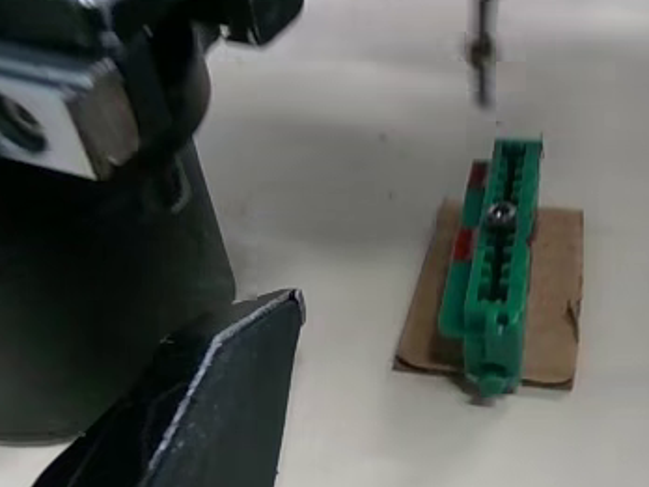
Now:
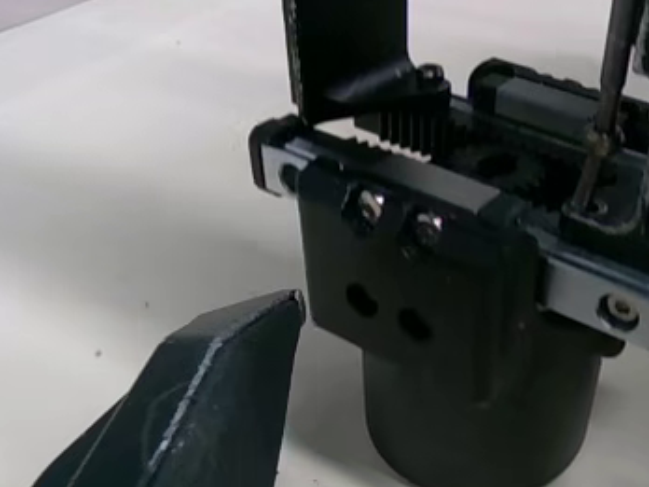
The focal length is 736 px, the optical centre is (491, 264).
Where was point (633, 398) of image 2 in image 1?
[302, 265]
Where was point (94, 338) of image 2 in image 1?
out of view
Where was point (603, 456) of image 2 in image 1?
hidden
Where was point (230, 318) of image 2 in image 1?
on the gripper
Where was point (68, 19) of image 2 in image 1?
out of view
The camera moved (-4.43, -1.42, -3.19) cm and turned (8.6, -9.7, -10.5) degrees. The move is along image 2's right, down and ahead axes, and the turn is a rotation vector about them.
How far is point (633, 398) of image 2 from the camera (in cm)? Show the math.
Match in image 1: (302, 265)
Lens distortion: small
Without the rotation = (302, 265) rotated by (-8.6, 9.7, 10.5) degrees = (422, 352)
Shift in x = 422 - 633 = -211 px
Pixels from centre = 422 - 491 = -69 px
Depth = (focal length * move right - pixels from centre * move ahead) / shift = (736 * (-4.43) - (-69) * (-3.19)) / (-211) = (-3260.48 - 220.11) / (-211) = -3480.59 / (-211) = 16.5 cm
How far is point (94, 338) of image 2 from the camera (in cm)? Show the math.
Match in image 1: out of view, so can't triangulate
Estimated depth ~ 16.8 cm
